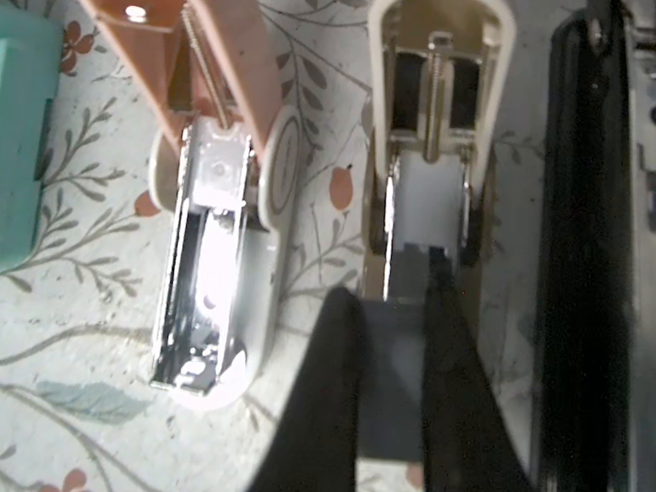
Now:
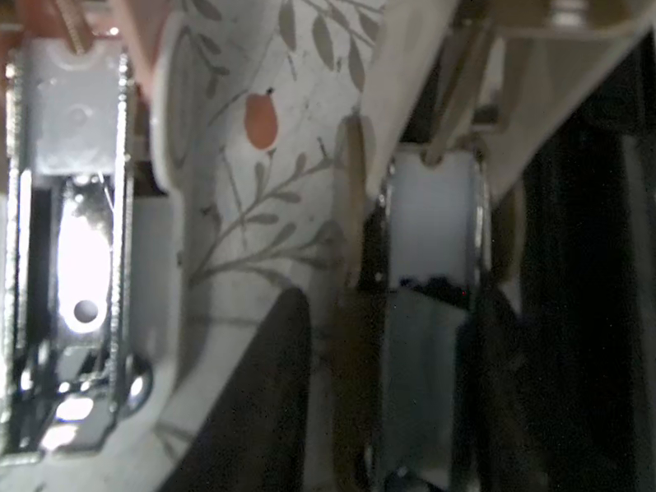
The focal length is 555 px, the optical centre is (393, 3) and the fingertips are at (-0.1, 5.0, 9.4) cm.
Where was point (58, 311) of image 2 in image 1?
[194, 297]
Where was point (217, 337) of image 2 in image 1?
[293, 343]
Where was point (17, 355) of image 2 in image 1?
[167, 320]
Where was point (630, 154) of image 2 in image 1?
[617, 274]
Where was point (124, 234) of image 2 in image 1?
[237, 254]
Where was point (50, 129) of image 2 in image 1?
[203, 175]
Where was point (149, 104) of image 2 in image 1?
[260, 168]
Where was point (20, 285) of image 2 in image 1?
[174, 274]
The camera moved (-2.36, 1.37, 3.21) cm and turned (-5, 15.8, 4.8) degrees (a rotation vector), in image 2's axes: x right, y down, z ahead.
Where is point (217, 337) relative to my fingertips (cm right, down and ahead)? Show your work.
Match in image 1: (293, 343)
Lens distortion: small
With the camera's turn undone = (293, 343) rotated by (5, -15.8, -4.8) degrees = (161, 318)
Disparity in x = 161 - 217 = -56 px
Pixels from centre = 161 - 393 = -232 px
Depth = (focal length · move right - pixels from centre · move ahead) / disparity = (555 · (-2.36) - (-232) · 3.21) / (-56) = (-1309.8 - (-744.72)) / (-56) = -565.08 / (-56) = 10.1 cm
Right of the camera ≈ -3.2 cm
Down from the camera ≈ 5.7 cm
Offset = (right, down, depth) - fingertips = (-3.2, 5.7, 10.1) - (-0.1, 5.0, 9.4) = (-3.1, 0.7, 0.7) cm
Would the fingertips close on that exact spot? maybe
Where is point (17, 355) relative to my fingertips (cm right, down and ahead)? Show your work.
Match in image 1: (167, 320)
Lens distortion: small, but non-square pixels can throw off triangulation
Estimated depth ≈ 7.7 cm
Right of the camera ≈ -5.2 cm
Down from the camera ≈ 4.6 cm
Offset = (right, down, depth) - fingertips = (-5.2, 4.6, 7.7) - (-0.1, 5.0, 9.4) = (-5.1, -0.4, -1.7) cm
Would the fingertips close on that exact spot? no
